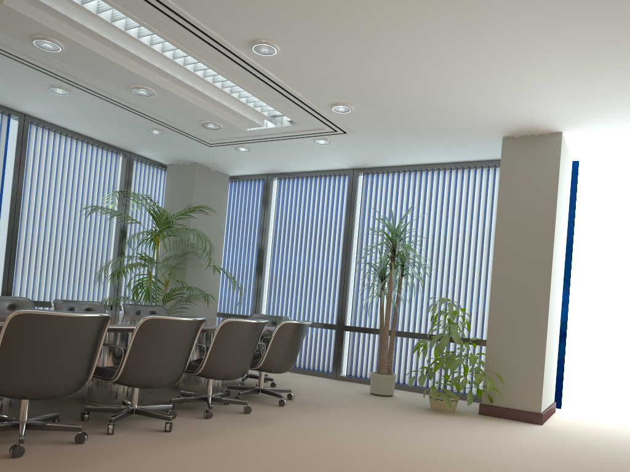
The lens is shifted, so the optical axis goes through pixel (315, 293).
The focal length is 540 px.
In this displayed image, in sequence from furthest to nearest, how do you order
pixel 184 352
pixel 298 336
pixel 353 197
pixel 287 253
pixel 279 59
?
pixel 287 253 > pixel 353 197 > pixel 298 336 > pixel 279 59 > pixel 184 352

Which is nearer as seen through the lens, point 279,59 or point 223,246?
point 279,59

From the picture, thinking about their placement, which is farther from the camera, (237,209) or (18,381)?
(237,209)

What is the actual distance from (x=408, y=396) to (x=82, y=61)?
16.4 ft

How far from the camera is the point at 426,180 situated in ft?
24.3

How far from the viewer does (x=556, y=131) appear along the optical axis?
5628mm

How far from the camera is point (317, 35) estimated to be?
13.4ft

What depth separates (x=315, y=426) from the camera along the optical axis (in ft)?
15.0

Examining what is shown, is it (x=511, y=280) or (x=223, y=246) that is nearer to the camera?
(x=511, y=280)

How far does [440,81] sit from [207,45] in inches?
78.2

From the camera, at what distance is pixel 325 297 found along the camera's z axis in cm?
808

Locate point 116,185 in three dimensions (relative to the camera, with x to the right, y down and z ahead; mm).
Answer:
(-2899, -1576, 7927)

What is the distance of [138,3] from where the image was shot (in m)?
3.82

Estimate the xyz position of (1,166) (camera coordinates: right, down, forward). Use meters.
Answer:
(-3.75, -1.53, 6.49)

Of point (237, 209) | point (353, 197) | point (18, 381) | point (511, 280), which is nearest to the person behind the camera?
point (18, 381)

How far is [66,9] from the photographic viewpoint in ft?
12.8

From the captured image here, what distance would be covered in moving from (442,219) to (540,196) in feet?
5.46

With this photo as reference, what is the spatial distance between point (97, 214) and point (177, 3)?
4.49 m

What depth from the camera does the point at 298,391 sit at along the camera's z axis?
635 centimetres

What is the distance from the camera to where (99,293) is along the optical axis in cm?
776

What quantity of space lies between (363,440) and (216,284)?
5153mm

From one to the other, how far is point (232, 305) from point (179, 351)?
16.3 ft

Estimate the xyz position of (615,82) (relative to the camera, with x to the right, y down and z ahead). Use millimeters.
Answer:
(2449, -1721, 4422)
